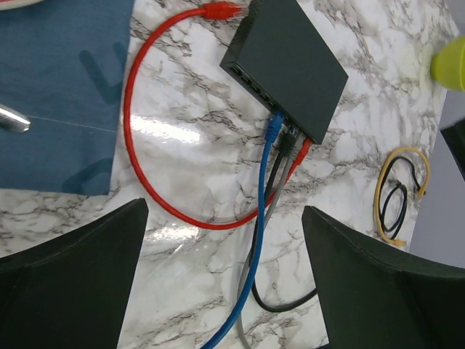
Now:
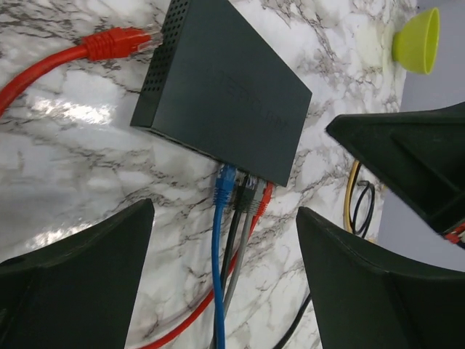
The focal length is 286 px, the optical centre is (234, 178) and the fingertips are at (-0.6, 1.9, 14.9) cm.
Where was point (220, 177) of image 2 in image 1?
[271, 120]
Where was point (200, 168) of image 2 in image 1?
[259, 111]
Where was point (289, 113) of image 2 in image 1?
[328, 85]
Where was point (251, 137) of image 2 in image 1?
[298, 93]
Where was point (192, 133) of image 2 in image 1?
[259, 76]
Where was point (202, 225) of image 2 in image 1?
[254, 156]
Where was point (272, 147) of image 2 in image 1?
[312, 107]
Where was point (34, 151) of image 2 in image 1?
[168, 63]
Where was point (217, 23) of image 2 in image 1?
[283, 8]
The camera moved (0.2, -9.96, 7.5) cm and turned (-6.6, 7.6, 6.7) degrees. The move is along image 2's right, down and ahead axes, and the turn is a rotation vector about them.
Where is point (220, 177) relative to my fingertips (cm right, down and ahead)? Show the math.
Match in image 1: (271, 120)
Lens distortion: small
With the camera's turn undone = (271, 120) rotated by (6.6, -7.6, -6.7) degrees = (224, 83)
Shift in y = 83 − 177 = -94 px
Pixels from centre = 83 − 178 = -95 px
Depth = (focal length × move down − pixels from centre × move ahead) ÷ shift = (286 × (-9.96) − (-95) × 7.5) ÷ (-94) = (-2848.56 − (-712.5)) ÷ (-94) = -2136.06 ÷ (-94) = 22.7 cm
Right of the camera = (x − centre x) × depth ÷ focal length = (220 − 234) × 22.7 ÷ 286 = -1.1 cm
Down from the camera = (y − centre y) × depth ÷ focal length = (177 − 178) × 22.7 ÷ 286 = -0.1 cm
From the fingertips = (right, down, depth) − fingertips = (-1.1, -0.1, 22.7) − (-0.6, 1.9, 14.9) = (-0.5, -2.0, 7.8) cm
Between the fingers? no
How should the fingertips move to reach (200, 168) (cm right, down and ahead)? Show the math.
Match in image 1: (259, 111)
Lens distortion: small
With the camera's turn undone = (259, 111) rotated by (6.6, -7.6, -6.7) degrees = (211, 75)
Shift in y = 75 − 168 = -93 px
Pixels from centre = 75 − 178 = -103 px
Depth = (focal length × move down − pixels from centre × move ahead) ÷ shift = (286 × (-9.96) − (-103) × 7.5) ÷ (-93) = (-2848.56 − (-772.5)) ÷ (-93) = -2076.06 ÷ (-93) = 22.3 cm
Right of the camera = (x − centre x) × depth ÷ focal length = (200 − 234) × 22.3 ÷ 286 = -2.7 cm
Down from the camera = (y − centre y) × depth ÷ focal length = (168 − 178) × 22.3 ÷ 286 = -0.8 cm
From the fingertips = (right, down, depth) − fingertips = (-2.7, -0.8, 22.3) − (-0.6, 1.9, 14.9) = (-2.1, -2.7, 7.4) cm
Between the fingers? no
